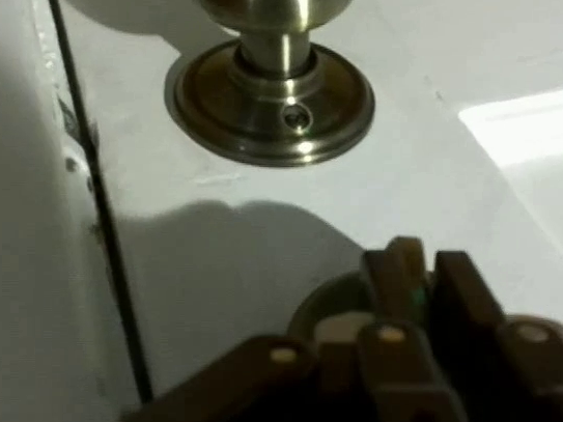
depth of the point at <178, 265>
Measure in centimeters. 21.5 cm
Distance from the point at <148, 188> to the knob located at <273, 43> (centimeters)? 6.0 cm
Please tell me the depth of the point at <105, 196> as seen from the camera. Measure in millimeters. 236 mm
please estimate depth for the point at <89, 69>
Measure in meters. 0.277 m
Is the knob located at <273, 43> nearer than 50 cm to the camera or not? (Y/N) Y
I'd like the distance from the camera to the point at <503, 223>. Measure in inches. 9.1 in
